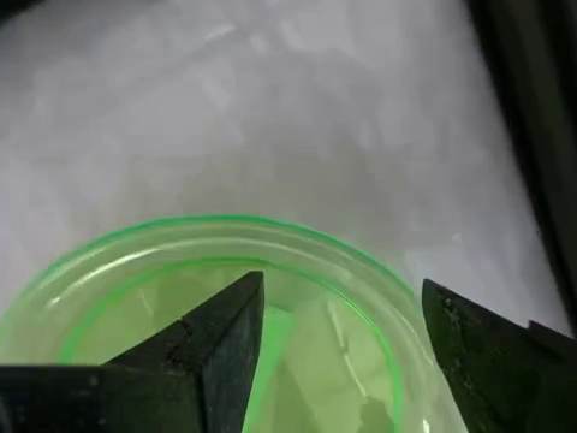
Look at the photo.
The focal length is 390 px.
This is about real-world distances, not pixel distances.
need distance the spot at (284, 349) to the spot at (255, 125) about 7.3 centimetres
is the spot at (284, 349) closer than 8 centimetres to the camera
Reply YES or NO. NO
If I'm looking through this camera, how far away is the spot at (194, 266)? about 12.3 centimetres
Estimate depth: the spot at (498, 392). about 6.9 centimetres
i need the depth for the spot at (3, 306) about 12.4 centimetres
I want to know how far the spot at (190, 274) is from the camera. about 12.3 centimetres
